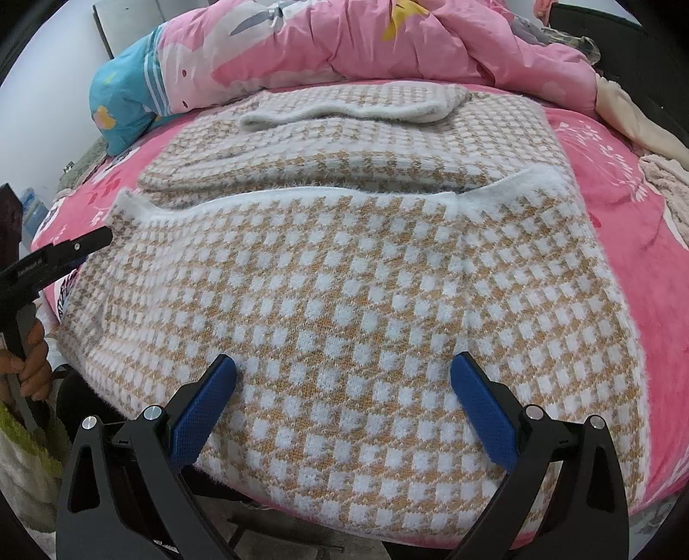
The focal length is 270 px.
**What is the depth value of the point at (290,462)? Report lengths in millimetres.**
86

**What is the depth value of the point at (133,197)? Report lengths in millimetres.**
201

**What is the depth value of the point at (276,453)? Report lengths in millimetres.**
89

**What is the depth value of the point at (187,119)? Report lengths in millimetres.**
503

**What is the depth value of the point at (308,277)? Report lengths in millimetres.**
123

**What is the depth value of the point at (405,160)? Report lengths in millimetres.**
136

